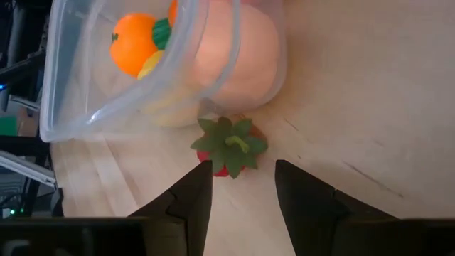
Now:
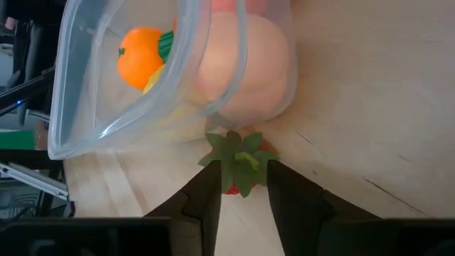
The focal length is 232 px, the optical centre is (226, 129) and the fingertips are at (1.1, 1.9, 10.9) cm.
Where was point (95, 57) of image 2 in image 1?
[87, 42]
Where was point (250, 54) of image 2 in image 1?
[243, 43]
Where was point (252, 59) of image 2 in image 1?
[244, 48]
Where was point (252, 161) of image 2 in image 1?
[242, 144]
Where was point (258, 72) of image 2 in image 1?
[250, 60]
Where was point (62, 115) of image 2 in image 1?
[53, 99]
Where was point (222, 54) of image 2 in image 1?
[217, 42]
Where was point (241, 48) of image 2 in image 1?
[235, 37]
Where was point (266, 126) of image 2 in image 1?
[255, 113]
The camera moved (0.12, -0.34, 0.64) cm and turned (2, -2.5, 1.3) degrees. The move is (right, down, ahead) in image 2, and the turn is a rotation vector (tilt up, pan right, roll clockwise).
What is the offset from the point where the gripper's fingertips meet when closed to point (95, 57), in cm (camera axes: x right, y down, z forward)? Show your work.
Same point in image 1: (87, 42)
Lens distortion: small
Corrected for the turn = (87, 42) rotated by (-2, 2.5, -1.3) degrees = (100, 56)
Parallax in x = 100 − 95 = 5 px, too small to triangulate
Depth ≈ 20.3 cm
Right of the camera = (x − centre x) × depth ÷ focal length = (95 − 226) × 20.3 ÷ 232 = -11.5 cm
Down from the camera = (y − centre y) × depth ÷ focal length = (57 − 129) × 20.3 ÷ 232 = -6.3 cm
Offset = (right, down, depth) − fingertips = (-11.5, -6.3, 20.3) − (1.1, 1.9, 10.9) = (-12.6, -8.2, 9.4) cm
Is that point where the fingertips would close? no
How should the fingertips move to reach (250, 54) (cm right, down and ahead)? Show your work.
Same point in image 1: (243, 43)
Lens distortion: small
Corrected for the turn = (243, 43) rotated by (-2, 2.5, -1.3) degrees = (251, 51)
Parallax in y = 51 − 54 = -3 px, too small to triangulate
Depth ≈ 9.7 cm
Right of the camera = (x − centre x) × depth ÷ focal length = (250 − 226) × 9.7 ÷ 232 = 1.0 cm
Down from the camera = (y − centre y) × depth ÷ focal length = (54 − 129) × 9.7 ÷ 232 = -3.1 cm
Offset = (right, down, depth) − fingertips = (1.0, -3.1, 9.7) − (1.1, 1.9, 10.9) = (-0.1, -5.0, -1.2) cm
Is that point where the fingertips would close? no
